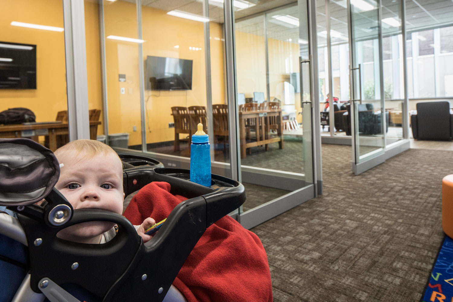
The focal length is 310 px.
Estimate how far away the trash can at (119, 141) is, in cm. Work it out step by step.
Opposite edges: (108, 138), (128, 138)
Physical size ~ 24.1 cm
Apparent size = 128 - 108 = 20 px
Distance from the camera = focal length * physical size / apparent size = 310 * 24.1 / 20 = 373.6 cm
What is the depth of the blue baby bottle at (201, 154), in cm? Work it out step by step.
Opposite edges: (200, 122), (200, 184)
Physical size ~ 18.3 cm
Apparent size = 184 - 122 = 62 px
Distance from the camera = focal length * physical size / apparent size = 310 * 18.3 / 62 = 91.5 cm
